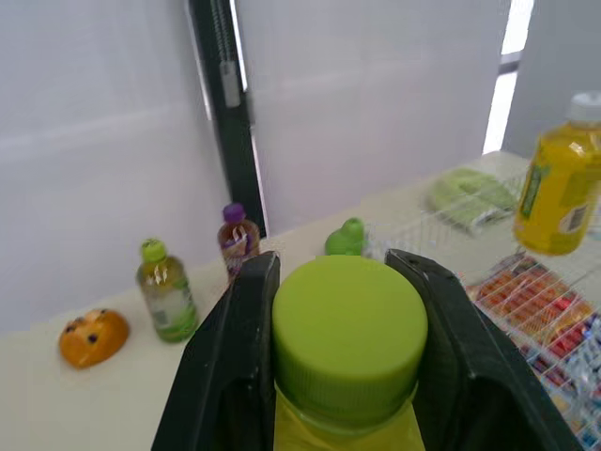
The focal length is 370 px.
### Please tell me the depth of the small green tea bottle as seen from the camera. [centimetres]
47.3

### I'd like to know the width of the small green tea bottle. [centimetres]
5.7

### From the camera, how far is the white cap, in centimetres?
29.0

